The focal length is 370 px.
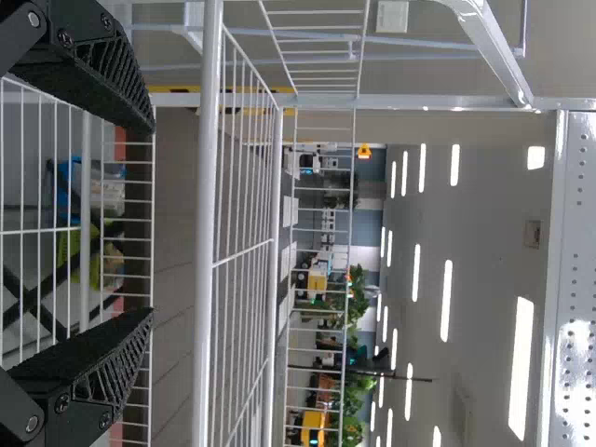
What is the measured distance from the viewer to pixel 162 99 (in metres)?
0.495

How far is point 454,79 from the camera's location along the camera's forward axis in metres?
1.392

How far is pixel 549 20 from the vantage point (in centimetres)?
133.4

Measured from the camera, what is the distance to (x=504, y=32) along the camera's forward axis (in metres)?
1.354
